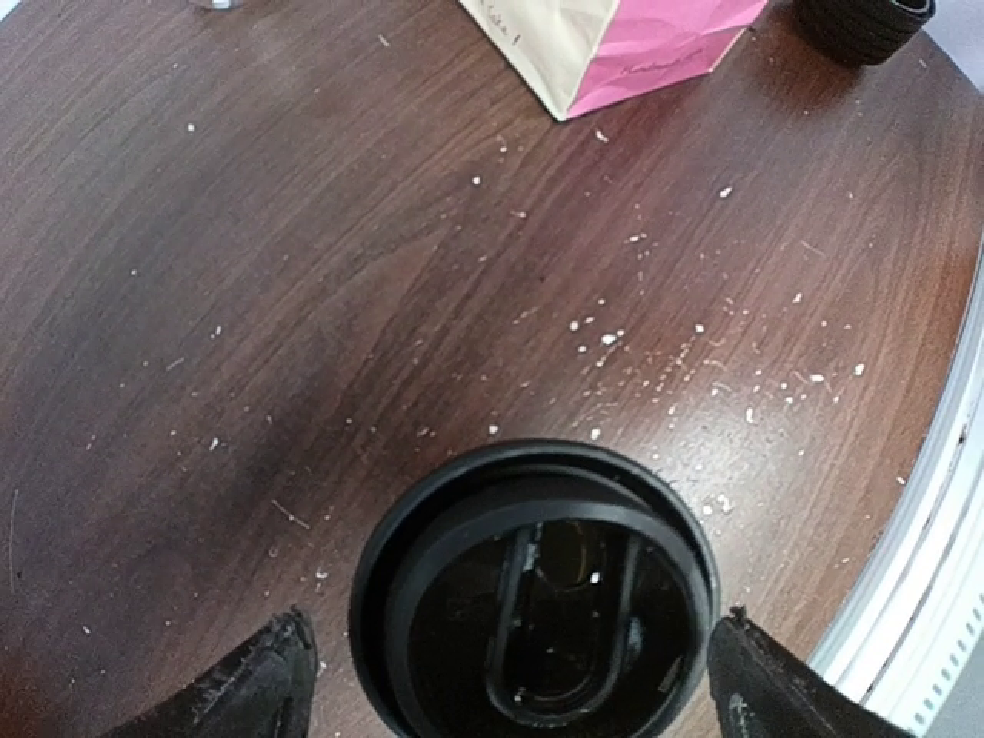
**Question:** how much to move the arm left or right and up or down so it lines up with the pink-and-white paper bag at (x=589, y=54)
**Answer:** right 3.0 centimetres / up 13.2 centimetres

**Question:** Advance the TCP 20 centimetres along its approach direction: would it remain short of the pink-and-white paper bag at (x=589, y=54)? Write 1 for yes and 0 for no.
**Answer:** 0

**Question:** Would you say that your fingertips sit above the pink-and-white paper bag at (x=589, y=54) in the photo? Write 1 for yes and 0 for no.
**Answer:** 0

